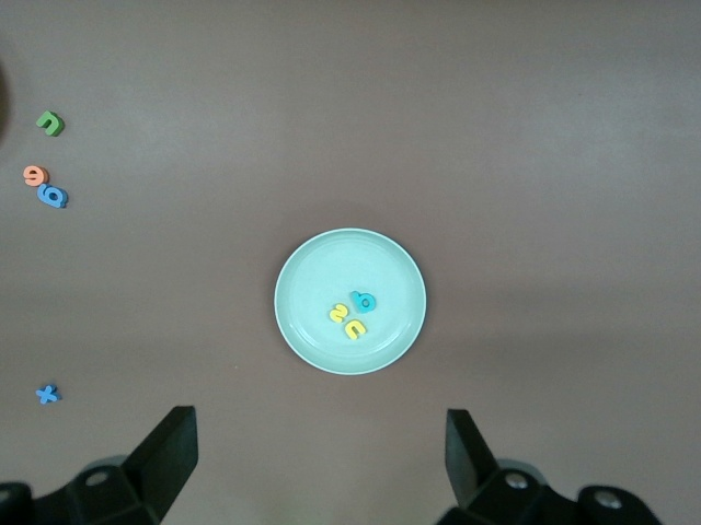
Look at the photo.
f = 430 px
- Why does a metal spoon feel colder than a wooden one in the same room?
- Metal conducts heat away from your hand faster than wood does.
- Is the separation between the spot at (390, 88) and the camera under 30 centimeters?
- no
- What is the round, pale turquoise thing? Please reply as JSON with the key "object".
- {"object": "plate"}
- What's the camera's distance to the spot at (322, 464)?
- 62.2 centimeters
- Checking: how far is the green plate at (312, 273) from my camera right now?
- 56.7 centimeters
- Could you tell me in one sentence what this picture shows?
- Small colourful letter-like pieces and a blue cross-shaped piece are scattered on a plain greyish-brown surface, some of them on a round dish, with two dark gripper parts at the bottom edge.
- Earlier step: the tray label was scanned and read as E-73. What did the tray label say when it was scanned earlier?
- It read E-73.
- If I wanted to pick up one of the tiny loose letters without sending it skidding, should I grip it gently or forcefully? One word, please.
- Gently
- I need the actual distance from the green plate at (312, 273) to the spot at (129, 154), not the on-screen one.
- 28.4 centimeters
